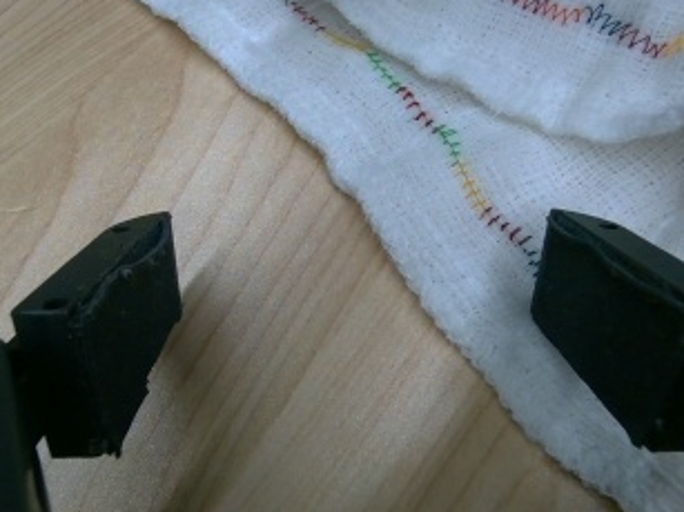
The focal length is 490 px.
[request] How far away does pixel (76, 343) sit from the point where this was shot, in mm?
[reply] 58
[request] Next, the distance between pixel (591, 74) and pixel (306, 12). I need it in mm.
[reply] 74
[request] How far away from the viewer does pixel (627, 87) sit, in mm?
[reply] 115
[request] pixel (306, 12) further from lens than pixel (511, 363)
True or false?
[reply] true
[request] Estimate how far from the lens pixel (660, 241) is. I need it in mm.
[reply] 106
